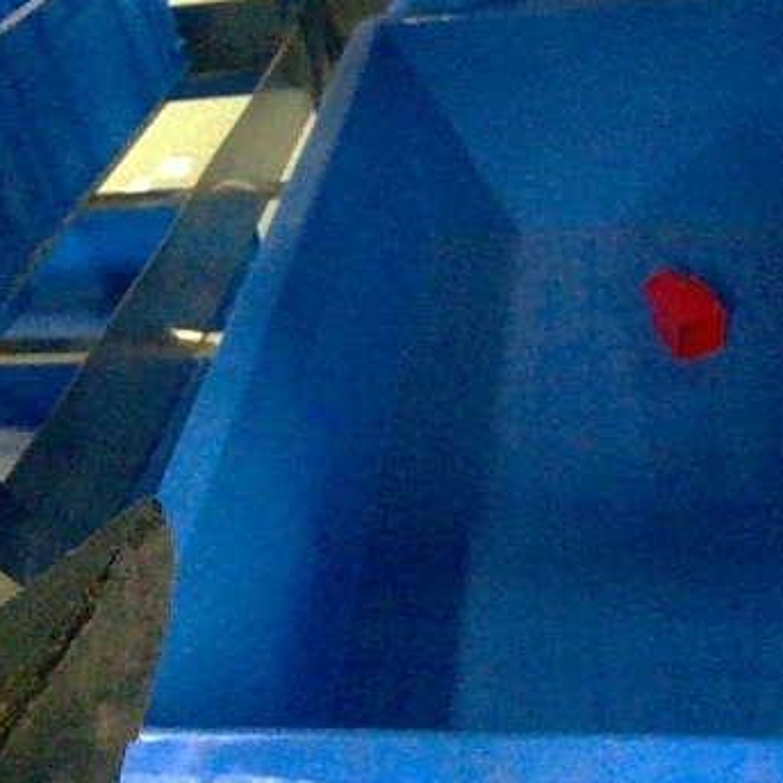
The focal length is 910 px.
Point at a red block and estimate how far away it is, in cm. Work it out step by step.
Pixel: (688, 315)
Edges: (666, 271), (707, 353)
Apparent span = √((707 - 666)² + (353 - 271)²) = 92 px
Real span ≈ 6.1 cm
Depth = focal length · real span / apparent span = 910 · 6.1 / 92 = 60.3 cm
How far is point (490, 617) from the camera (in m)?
0.46
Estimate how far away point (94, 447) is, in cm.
54.1
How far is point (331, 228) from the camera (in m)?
0.46
